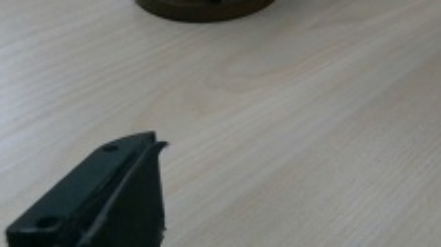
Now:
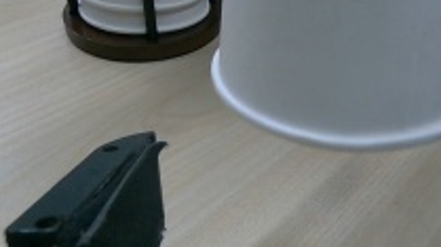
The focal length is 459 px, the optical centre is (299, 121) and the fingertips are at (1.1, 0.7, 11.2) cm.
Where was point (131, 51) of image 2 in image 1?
[195, 11]
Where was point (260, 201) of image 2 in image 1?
[318, 165]
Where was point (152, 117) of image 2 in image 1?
[215, 76]
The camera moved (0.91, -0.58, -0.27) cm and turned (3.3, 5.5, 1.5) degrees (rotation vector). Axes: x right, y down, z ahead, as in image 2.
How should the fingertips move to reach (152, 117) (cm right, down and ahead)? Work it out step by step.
Same point in image 1: (215, 76)
Lens distortion: small
Corrected for the turn = (215, 76) rotated by (-3.3, -5.5, -1.5) degrees = (168, 105)
Shift in x = 168 − 152 = 16 px
Pixels from centre = 168 − 299 = -131 px
Depth = (focal length × move right − pixels from centre × move ahead) / shift = (459 × 0.91 − (-131) × (-0.27)) / 16 = (417.69 − 35.37) / 16 = 382.32 / 16 = 23.9 cm
Right of the camera = (x − centre x) × depth / focal length = (152 − 299) × 23.9 / 459 = -7.7 cm
Down from the camera = (y − centre y) × depth / focal length = (117 − 121) × 23.9 / 459 = -0.2 cm
Offset = (right, down, depth) − fingertips = (-7.7, -0.2, 23.9) − (1.1, 0.7, 11.2) = (-8.8, -0.9, 12.7) cm
Between the fingers? no
